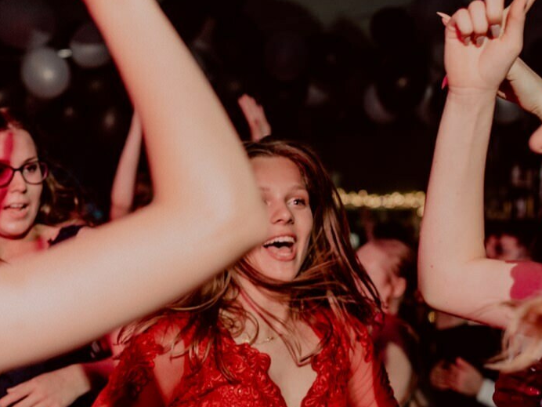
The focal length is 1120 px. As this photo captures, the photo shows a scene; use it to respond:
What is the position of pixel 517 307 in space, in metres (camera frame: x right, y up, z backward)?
(0.31, -0.13, -1.42)

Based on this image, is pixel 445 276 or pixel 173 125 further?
pixel 445 276

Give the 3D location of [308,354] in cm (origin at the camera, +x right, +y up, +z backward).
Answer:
(8, -33, -245)

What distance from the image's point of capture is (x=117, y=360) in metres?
2.45

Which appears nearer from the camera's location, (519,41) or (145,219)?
(145,219)

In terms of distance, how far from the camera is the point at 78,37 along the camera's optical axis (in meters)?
7.06

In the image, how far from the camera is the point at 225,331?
7.80 ft

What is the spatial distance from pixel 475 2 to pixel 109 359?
5.93 feet

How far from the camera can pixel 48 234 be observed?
3282mm

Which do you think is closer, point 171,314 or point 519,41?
point 519,41

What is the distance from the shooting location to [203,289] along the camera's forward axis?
7.85ft

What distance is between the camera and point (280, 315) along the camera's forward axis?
2493 mm

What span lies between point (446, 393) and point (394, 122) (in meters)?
4.27

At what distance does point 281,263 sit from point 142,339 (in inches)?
14.7

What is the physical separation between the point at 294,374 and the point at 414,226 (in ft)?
20.8

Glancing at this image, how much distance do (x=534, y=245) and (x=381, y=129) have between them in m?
4.36

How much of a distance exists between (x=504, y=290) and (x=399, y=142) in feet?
25.2

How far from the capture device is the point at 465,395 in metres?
4.42

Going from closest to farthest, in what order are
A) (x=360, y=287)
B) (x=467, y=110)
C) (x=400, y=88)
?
(x=467, y=110) → (x=360, y=287) → (x=400, y=88)

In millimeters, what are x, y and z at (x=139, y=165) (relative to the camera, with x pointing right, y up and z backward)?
(-715, 201, -6061)

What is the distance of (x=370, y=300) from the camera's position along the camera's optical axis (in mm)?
2701

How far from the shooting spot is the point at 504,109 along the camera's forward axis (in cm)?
715

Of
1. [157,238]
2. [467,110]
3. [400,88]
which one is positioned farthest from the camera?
[400,88]
